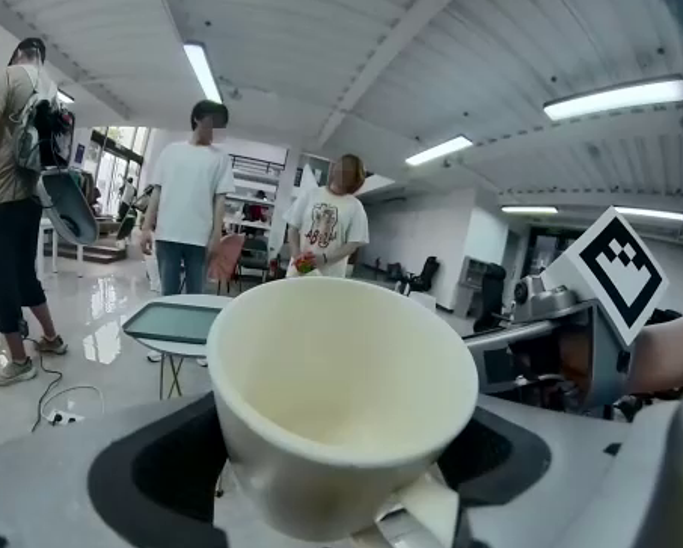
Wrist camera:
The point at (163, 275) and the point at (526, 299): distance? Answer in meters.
1.63 m
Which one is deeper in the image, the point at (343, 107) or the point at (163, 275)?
The point at (343, 107)
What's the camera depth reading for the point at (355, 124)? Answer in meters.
3.20 m
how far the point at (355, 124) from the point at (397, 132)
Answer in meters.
0.66 m
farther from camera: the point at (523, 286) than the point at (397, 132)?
No
